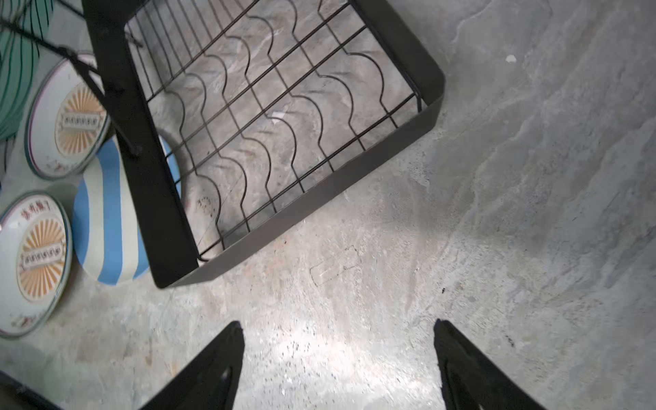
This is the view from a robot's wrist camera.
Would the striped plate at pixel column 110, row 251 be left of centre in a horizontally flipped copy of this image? No.
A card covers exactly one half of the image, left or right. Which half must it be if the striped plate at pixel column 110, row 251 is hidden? Left.
